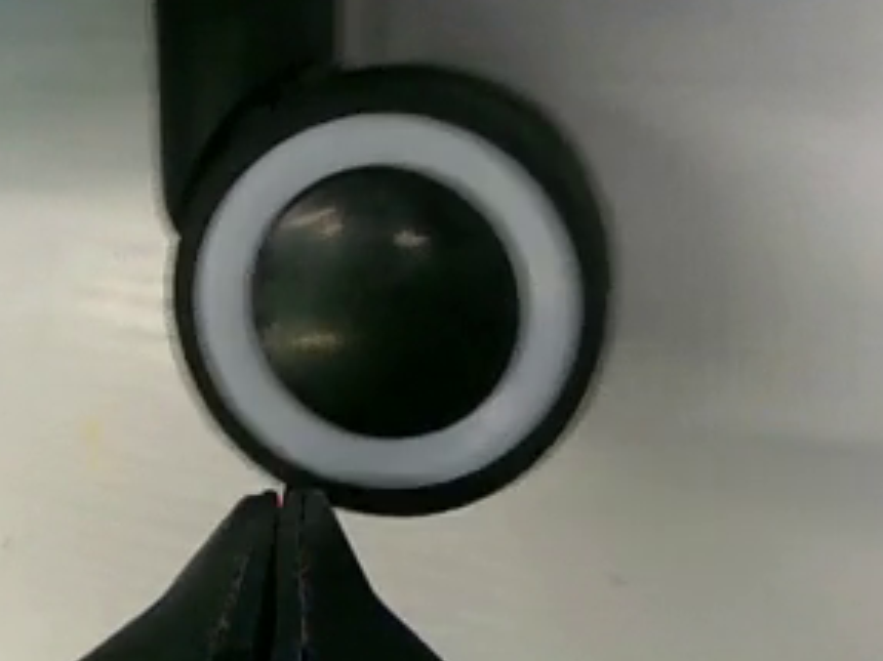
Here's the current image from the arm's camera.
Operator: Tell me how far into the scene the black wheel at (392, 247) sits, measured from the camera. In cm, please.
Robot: 13.9 centimetres.
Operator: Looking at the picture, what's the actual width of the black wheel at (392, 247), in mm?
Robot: Somewhere near 51 millimetres.
